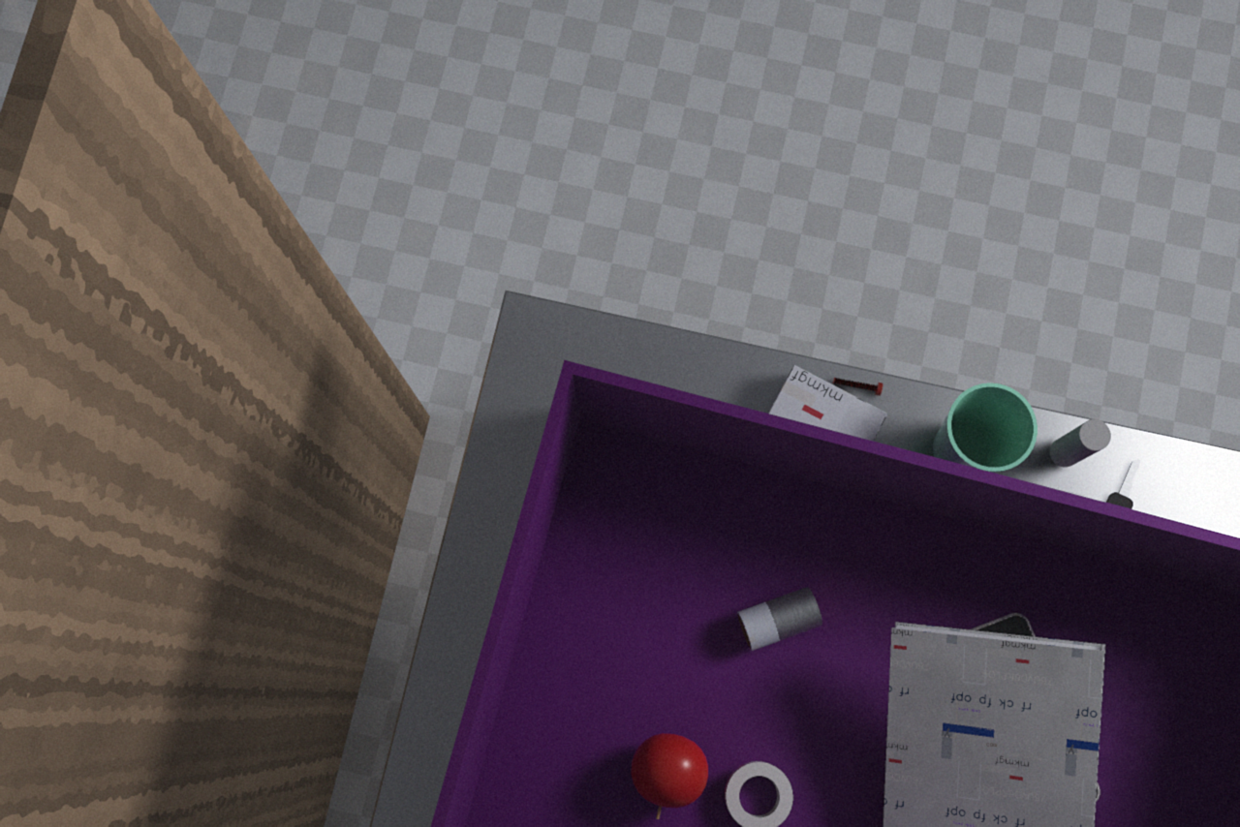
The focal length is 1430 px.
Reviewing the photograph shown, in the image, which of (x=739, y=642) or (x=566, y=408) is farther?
(x=739, y=642)

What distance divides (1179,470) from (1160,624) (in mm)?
131

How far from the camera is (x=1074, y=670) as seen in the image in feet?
3.413

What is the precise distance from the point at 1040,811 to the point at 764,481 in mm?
333

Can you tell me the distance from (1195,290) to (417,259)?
3.686ft

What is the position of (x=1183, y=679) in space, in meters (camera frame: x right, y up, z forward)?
(0.457, -0.216, 1.161)

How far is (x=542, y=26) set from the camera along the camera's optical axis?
2.146m

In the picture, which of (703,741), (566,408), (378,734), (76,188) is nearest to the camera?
(76,188)

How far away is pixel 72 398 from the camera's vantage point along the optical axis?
33.30 inches

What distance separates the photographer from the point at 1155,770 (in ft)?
3.763

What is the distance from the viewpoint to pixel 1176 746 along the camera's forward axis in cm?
115.1

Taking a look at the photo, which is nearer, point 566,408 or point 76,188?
point 76,188

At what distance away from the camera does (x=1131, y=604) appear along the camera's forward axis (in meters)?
1.173

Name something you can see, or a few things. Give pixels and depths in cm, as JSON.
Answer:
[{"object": "battery", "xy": [780, 618], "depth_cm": 113.9}, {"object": "cup", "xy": [987, 429], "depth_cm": 118.7}]

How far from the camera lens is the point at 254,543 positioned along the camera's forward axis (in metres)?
1.292

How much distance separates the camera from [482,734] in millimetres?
1086

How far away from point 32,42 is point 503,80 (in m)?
1.427

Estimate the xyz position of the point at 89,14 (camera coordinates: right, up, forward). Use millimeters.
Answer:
(-282, 213, 762)
